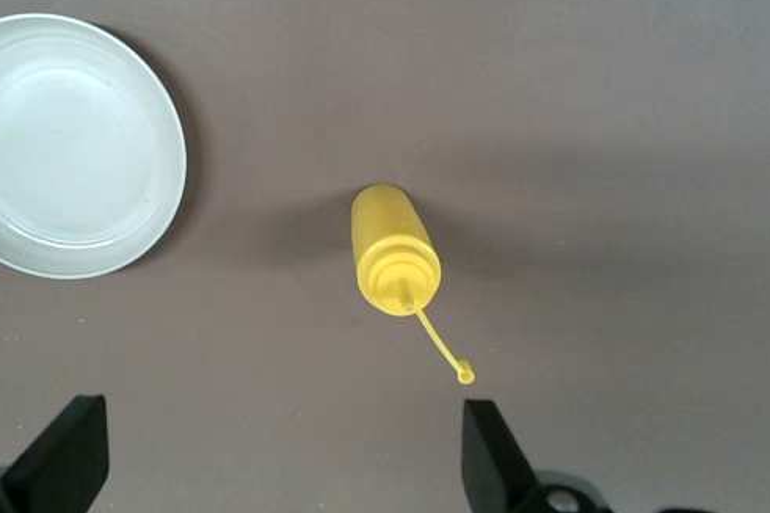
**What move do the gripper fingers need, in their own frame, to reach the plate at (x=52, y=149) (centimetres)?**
19.8 centimeters left, 5.7 centimeters up, 30.9 centimeters forward

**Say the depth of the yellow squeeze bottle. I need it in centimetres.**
Roughly 33.1 centimeters

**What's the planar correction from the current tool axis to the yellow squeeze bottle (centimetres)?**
4.9 centimeters right, 0.3 centimeters up

